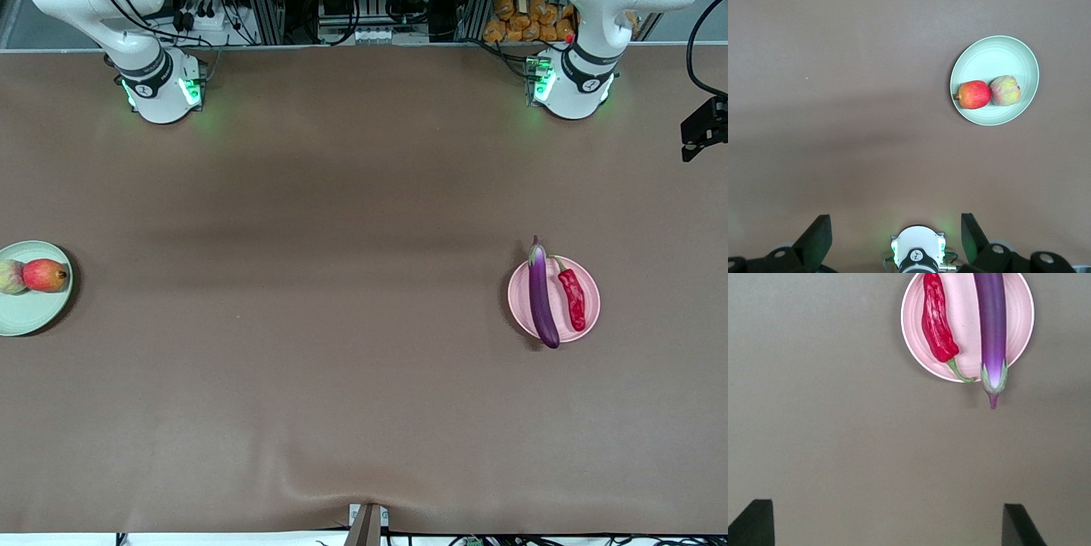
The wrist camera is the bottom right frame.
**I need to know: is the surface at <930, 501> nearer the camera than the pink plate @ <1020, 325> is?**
no

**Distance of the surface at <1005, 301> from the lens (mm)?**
Relative to the camera, the surface at <1005, 301> sits at a depth of 583 mm.

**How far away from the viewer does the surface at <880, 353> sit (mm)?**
Measured from the camera, the surface at <880, 353> is 624 mm away.

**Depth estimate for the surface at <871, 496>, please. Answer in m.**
The camera is separated from the surface at <871, 496> by 0.697 m.

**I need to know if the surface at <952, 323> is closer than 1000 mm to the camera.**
yes

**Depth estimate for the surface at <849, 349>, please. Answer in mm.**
Looking through the camera, the surface at <849, 349> is about 626 mm away.

